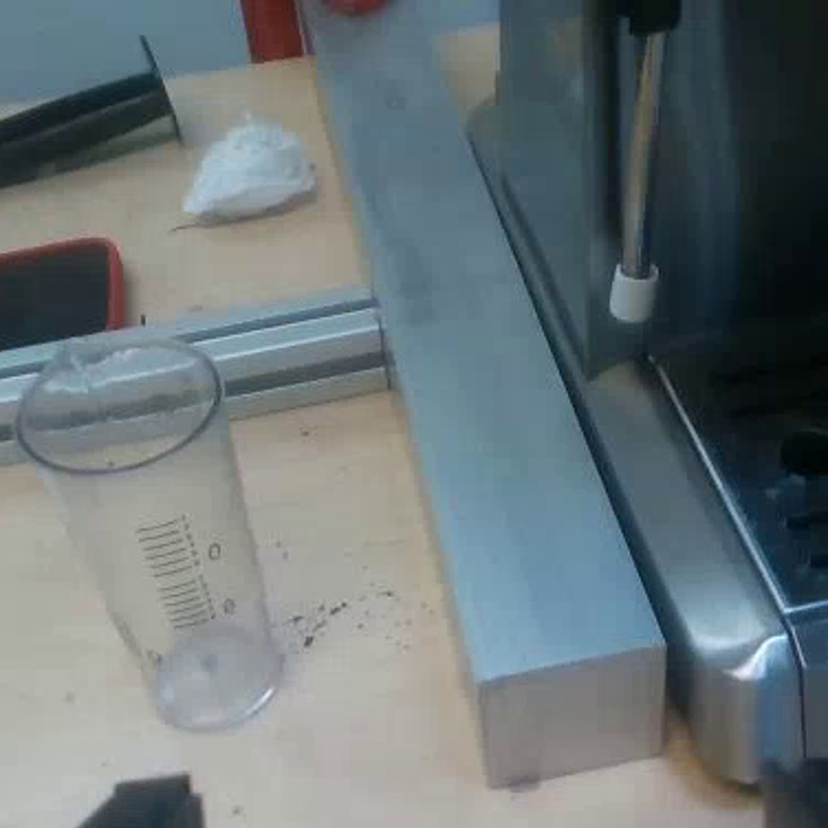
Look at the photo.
Query: In this image, is the crumpled white tissue near (247,170) narrower than 9 centimeters?
(A) Yes (B) No
Result: A
Query: Please tell me whether the crumpled white tissue near (247,170) or the metal bar near (489,441) is farther from the camera.
(A) the metal bar (B) the crumpled white tissue
Result: B
Query: Distance between the metal bar near (489,441) and the crumpled white tissue near (247,170) please
(A) 25 centimeters (B) 77 centimeters (C) 44 centimeters (D) 135 centimeters
Result: A
